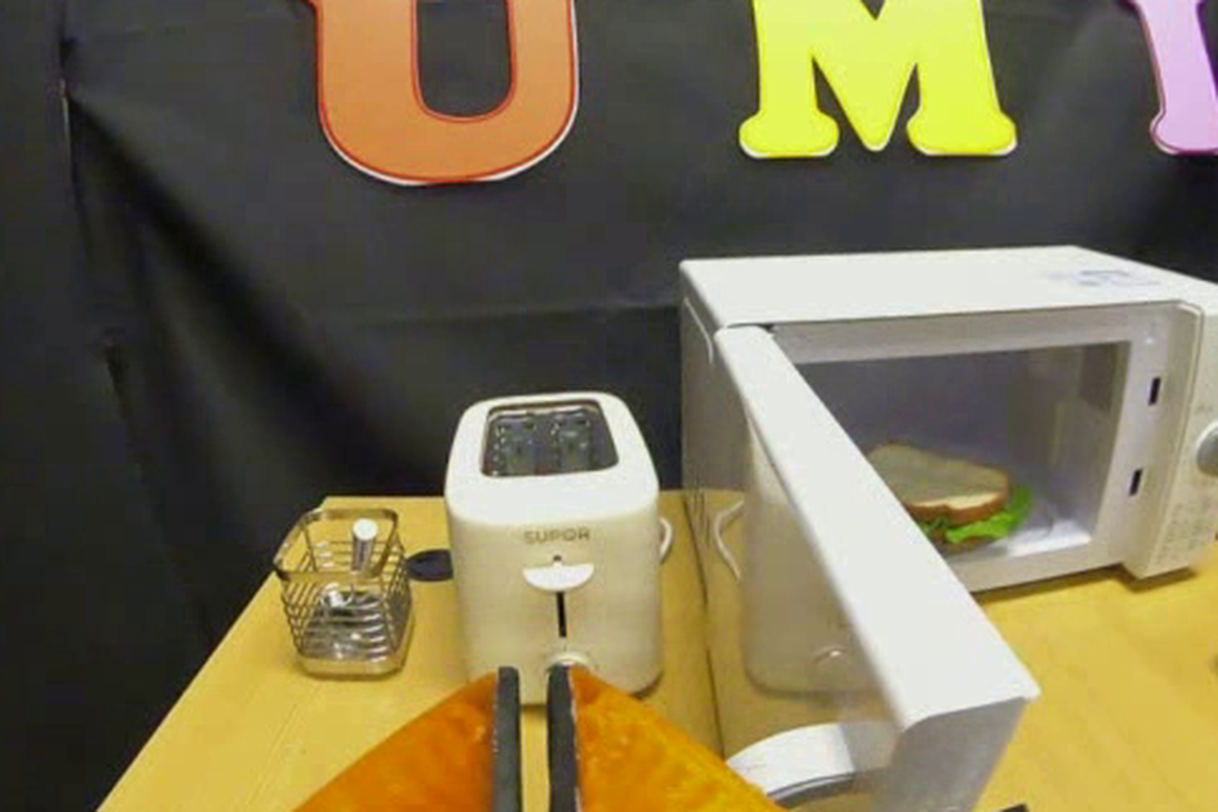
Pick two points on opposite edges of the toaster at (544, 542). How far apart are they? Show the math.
True span ≈ 11.7 cm
Edge pixels: (452, 542), (667, 542)
Span in pixels = 667 − 452 = 215 px
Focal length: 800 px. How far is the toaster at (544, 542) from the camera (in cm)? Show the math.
Depth = focal length × true span ÷ span in pixels = 800 × 11.7 ÷ 215 = 43.5 cm
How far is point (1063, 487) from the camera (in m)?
0.53
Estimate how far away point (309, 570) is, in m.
0.46
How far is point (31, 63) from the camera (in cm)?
64.0
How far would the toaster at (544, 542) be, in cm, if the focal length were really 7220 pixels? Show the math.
Depth = focal length × true span ÷ span in pixels = 7220 × 11.7 ÷ 215 = 392.9 cm
